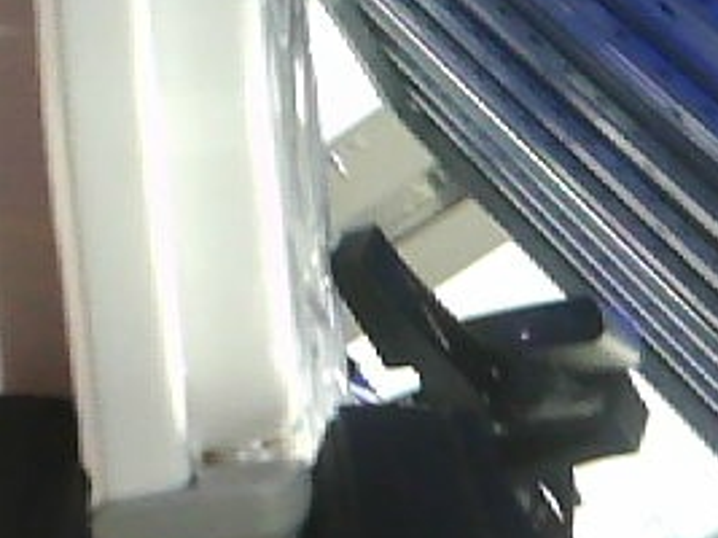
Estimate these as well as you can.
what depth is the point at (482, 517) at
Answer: Around 9.6 centimetres.
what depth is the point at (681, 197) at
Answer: Around 86.4 centimetres.
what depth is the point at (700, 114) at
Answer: Around 73.3 centimetres.
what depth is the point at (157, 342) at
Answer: Around 9.7 centimetres.
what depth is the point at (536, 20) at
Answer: Around 79.6 centimetres.
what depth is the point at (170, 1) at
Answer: Around 9.9 centimetres.
